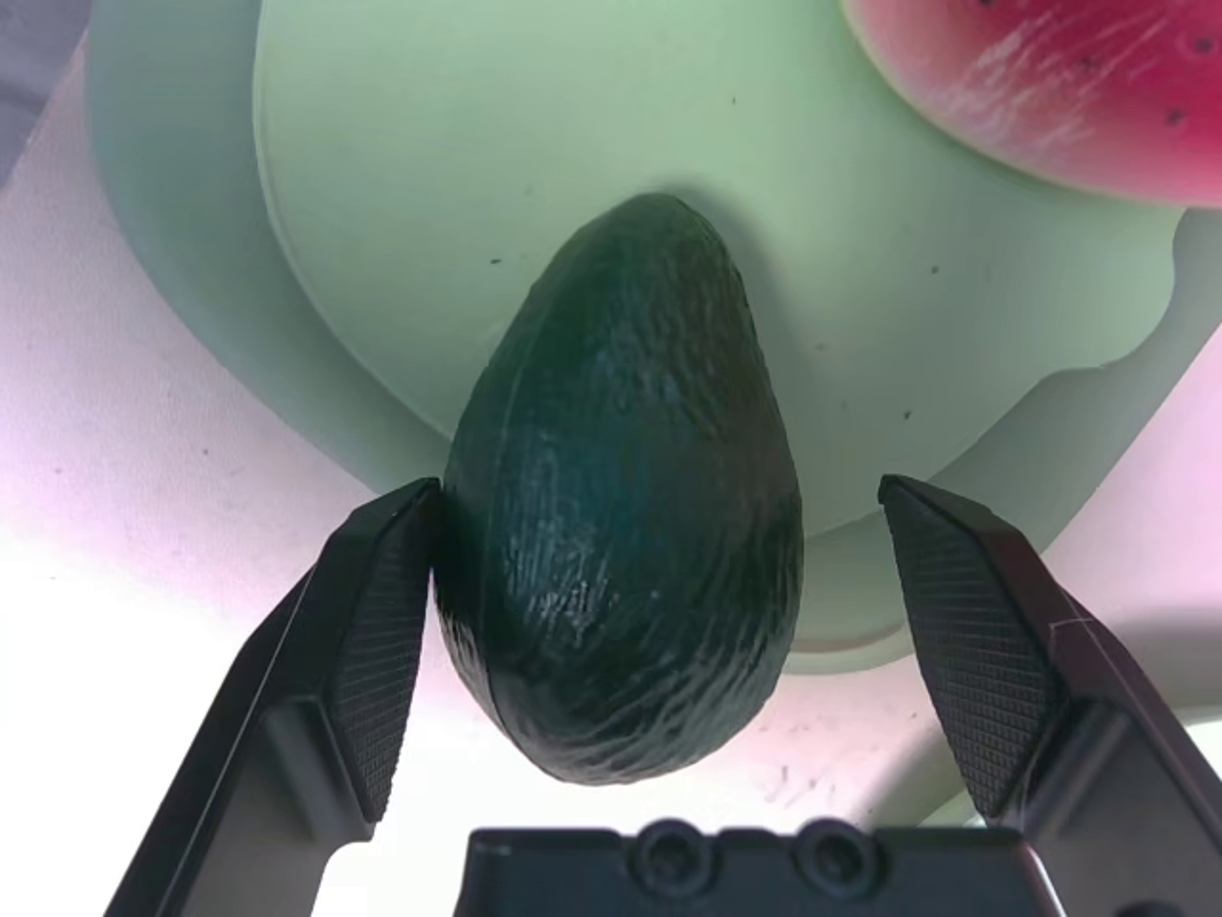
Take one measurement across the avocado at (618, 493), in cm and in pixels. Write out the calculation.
Real size ≈ 5.4 cm
Opposite edges: (441, 540), (786, 450)
Size in the image = √((786 − 441)² + (540 − 450)²) = 357 px
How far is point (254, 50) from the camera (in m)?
0.143
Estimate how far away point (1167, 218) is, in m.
0.147
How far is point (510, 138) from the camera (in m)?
0.145
